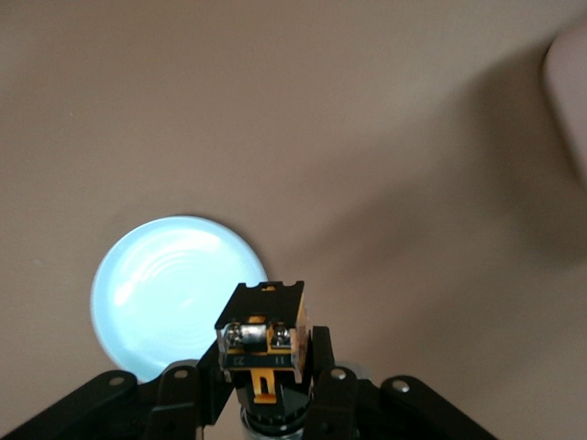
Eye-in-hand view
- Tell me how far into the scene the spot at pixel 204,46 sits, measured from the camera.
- The spot at pixel 204,46 sits about 38.2 cm away.
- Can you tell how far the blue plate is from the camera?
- I'd say 38.4 cm.
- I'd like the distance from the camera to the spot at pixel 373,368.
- The depth is 40.8 cm.
